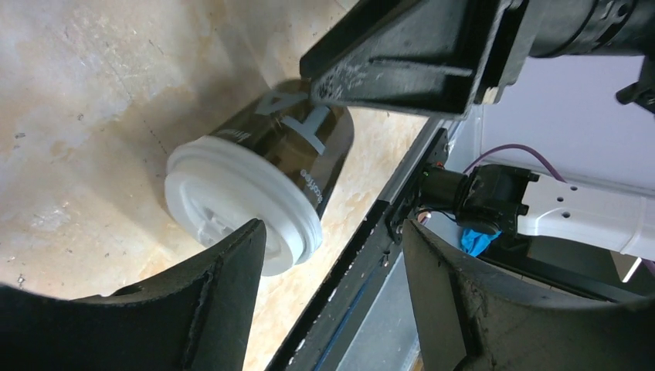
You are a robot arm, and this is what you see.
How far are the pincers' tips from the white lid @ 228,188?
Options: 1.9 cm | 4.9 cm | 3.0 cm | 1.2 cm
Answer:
4.9 cm
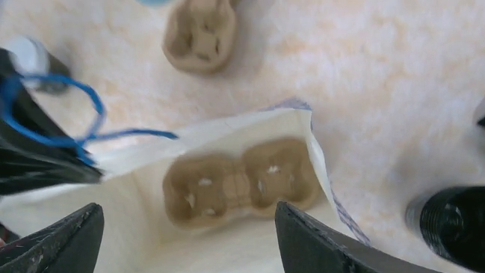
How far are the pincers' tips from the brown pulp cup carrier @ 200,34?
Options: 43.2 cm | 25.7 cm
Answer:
43.2 cm
